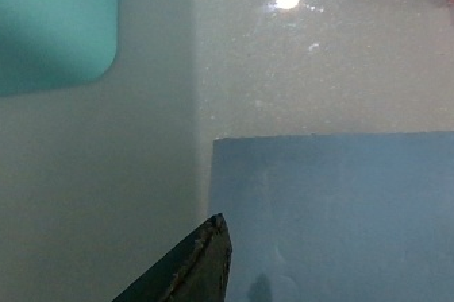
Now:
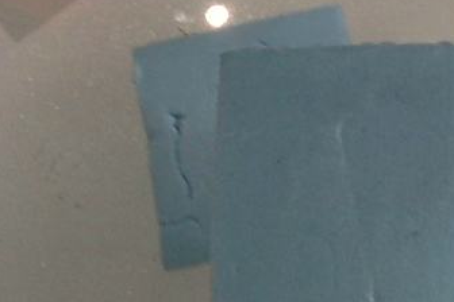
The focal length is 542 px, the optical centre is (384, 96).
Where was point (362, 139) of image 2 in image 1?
moved
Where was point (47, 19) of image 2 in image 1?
out of view
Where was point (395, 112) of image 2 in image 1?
moved
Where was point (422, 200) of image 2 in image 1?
moved
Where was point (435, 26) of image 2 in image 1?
out of view
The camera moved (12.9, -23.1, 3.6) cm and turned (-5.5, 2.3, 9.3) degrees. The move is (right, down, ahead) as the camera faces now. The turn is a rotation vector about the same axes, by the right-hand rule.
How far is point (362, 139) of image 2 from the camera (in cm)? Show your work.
In image 1: it moved, so can't triangulate
Depth by eye ≈ 5.7 cm
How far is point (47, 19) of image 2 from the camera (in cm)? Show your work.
In image 1: out of view, so can't triangulate
Depth by eye ≈ 21.6 cm
